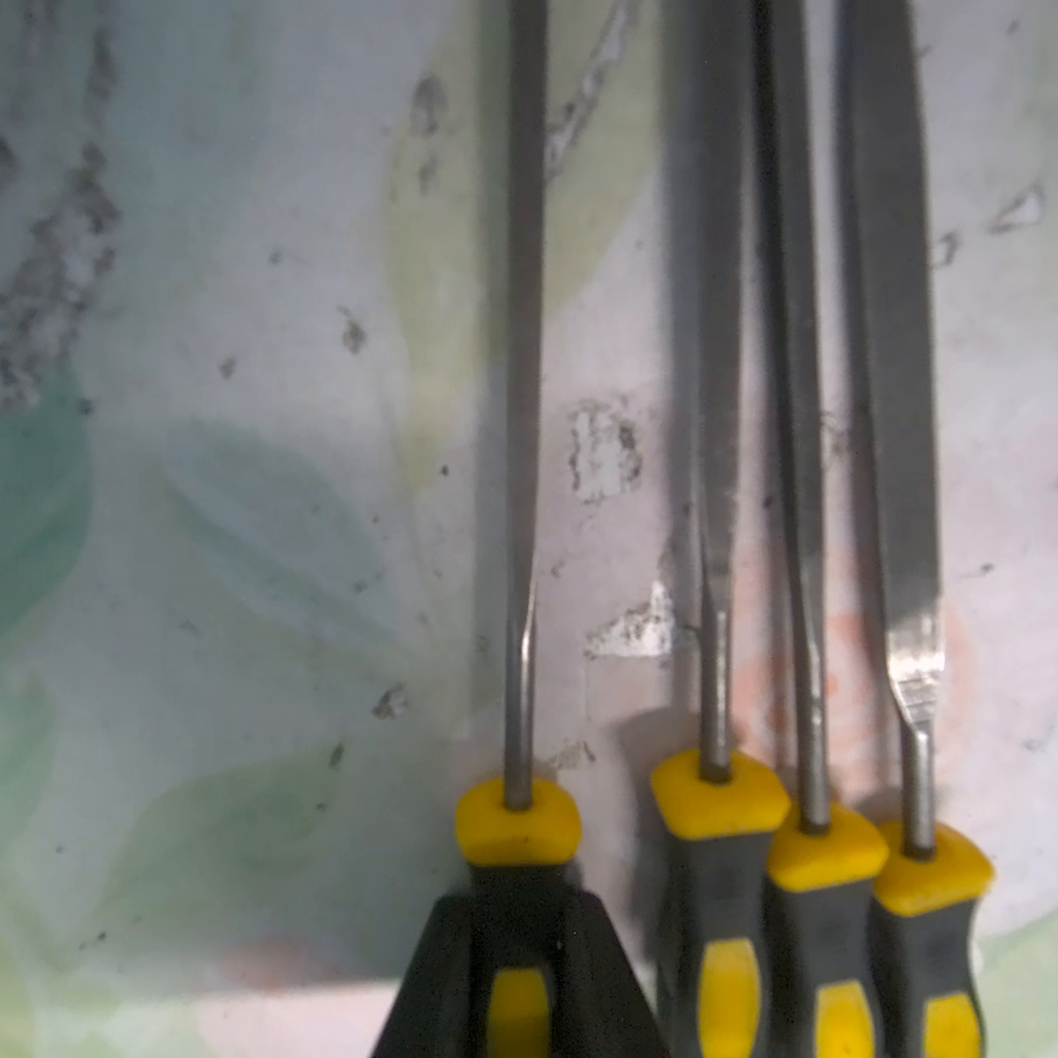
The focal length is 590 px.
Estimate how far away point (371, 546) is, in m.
0.074
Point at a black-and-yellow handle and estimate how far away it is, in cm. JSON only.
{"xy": [930, 890], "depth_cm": 8.4}
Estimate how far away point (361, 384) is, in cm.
6.8
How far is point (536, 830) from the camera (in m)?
0.080
